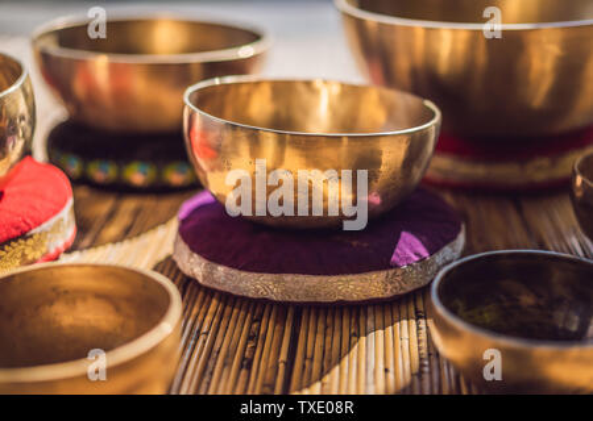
Determine the length of the brass singing bowl at (309, 142). No need to be exact.
=> about 150 mm
Measure longest side of the purple velvet cushion at (319, 245). No need to be exact.
=> about 165 mm
Kindly provide the distance between the purple velvet cushion at (319, 245) and the brass singing bowl at (309, 142). No need to be exact.
=> about 66 mm
Tell me how far into the scene the purple velvet cushion at (319, 245) sits, measured from the camera. No need to be exact.
=> about 698 mm
